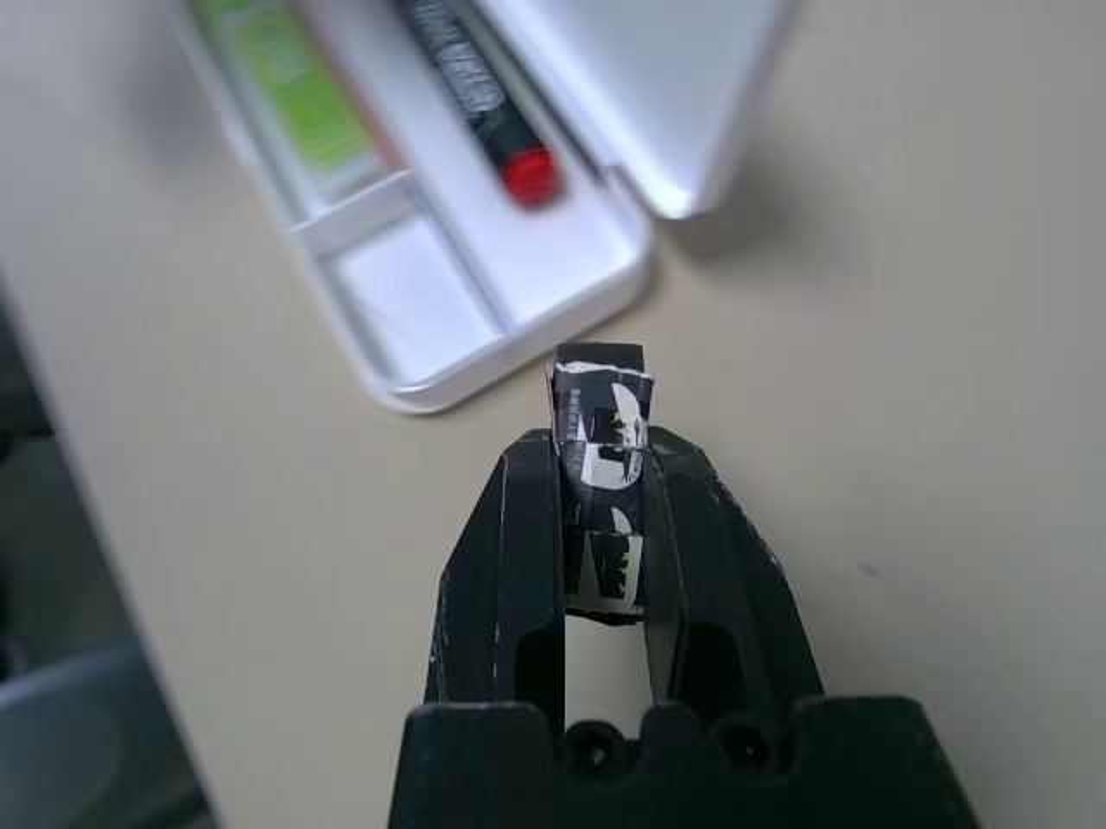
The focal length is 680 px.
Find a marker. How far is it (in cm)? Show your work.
Location: (512, 147)
Opposite edges: (459, 108), (499, 84)
Span in the image = sqrt((499 - 459)^2 + (108 - 84)^2) = 47 px
True span ≈ 1.3 cm
Depth = focal length * true span / span in the image = 680 * 1.3 / 47 = 18.8 cm
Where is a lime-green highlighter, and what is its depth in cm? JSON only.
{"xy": [313, 133], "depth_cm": 20.0}
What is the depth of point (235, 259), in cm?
21.0
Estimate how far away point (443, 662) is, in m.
0.076
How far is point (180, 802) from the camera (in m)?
0.303
